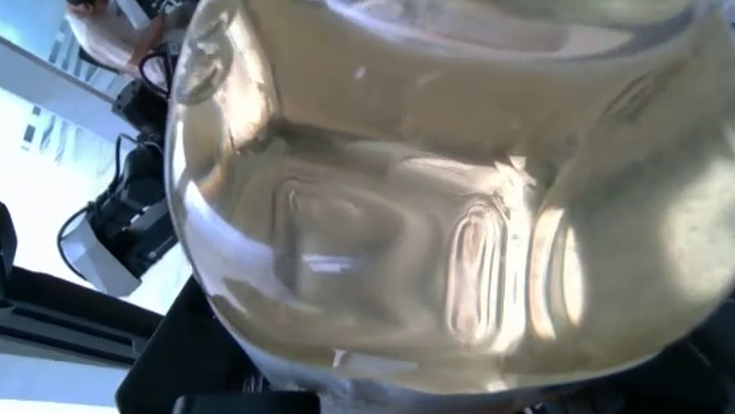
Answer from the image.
> depth of pixel (148, 118)
50.8 cm
> I want to know how far pixel (148, 181) is from the camera.
54.3 cm
> Depth to pixel (155, 238), please.
61.1 cm
> what is distance between pixel (148, 118) and pixel (90, 234)
18.1 cm
> Say how far pixel (148, 181) is from pixel (94, 265).
14.6 cm
